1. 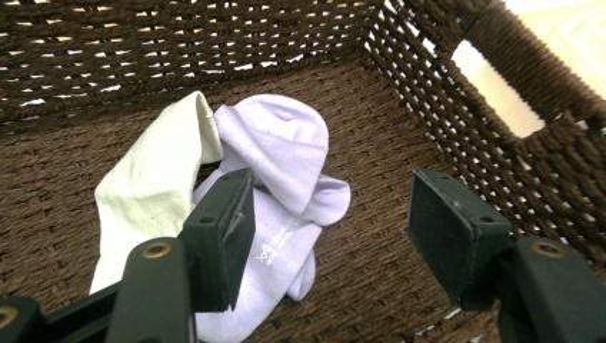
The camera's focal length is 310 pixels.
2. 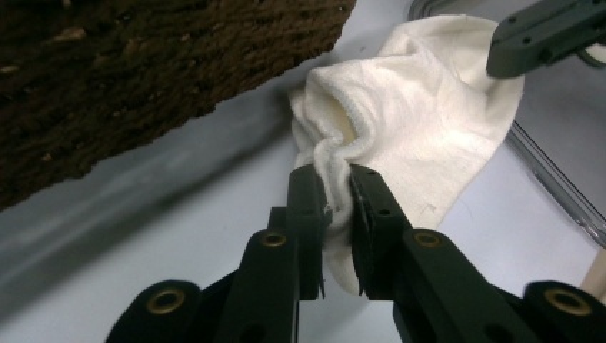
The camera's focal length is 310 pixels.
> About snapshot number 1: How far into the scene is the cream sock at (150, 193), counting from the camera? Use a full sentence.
The cream sock at (150, 193) has a depth from the camera of 17.5cm.
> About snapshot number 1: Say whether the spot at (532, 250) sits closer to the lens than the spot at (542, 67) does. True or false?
true
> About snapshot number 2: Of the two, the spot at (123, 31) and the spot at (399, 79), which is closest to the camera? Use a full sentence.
Between the spot at (123, 31) and the spot at (399, 79), the lens is nearest to the spot at (123, 31).
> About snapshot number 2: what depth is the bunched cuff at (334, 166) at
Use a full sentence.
Judging by eye, the bunched cuff at (334, 166) is 9.6cm from the camera.
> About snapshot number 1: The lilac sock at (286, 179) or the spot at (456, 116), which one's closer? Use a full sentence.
Looking at the spot at (456, 116) and the lilac sock at (286, 179), what sits nearer the lens is the lilac sock at (286, 179).
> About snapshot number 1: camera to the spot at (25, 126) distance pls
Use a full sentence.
The distance between the camera and the spot at (25, 126) comes out to 21.4cm.
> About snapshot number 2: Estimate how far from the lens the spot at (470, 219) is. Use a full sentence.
The z-distance from the camera to the spot at (470, 219) is 15.8cm.
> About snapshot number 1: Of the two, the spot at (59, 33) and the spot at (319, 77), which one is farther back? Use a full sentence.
From the camera's viewpoint, the farther of the spot at (59, 33) and the spot at (319, 77) is the spot at (319, 77).
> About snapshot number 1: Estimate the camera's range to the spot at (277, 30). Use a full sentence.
The camera is separated from the spot at (277, 30) by 25.3cm.
